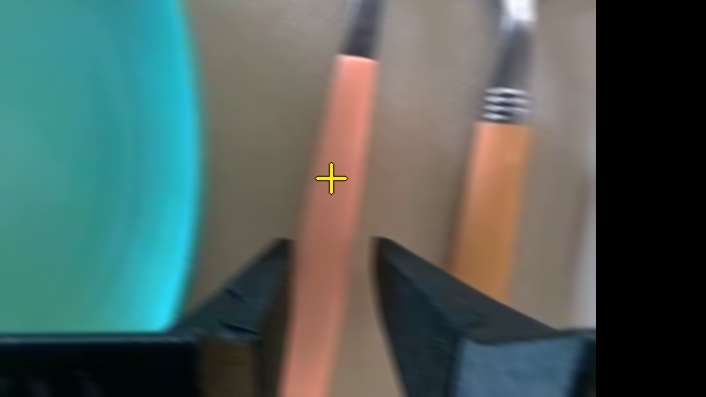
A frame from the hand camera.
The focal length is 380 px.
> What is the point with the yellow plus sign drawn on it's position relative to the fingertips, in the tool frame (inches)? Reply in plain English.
Seen from the gripper's frame, the fingertips reach the point with the yellow plus sign drawn on it by moving 0.0 inches to the left, 0.8 inches up and 0.4 inches forward.
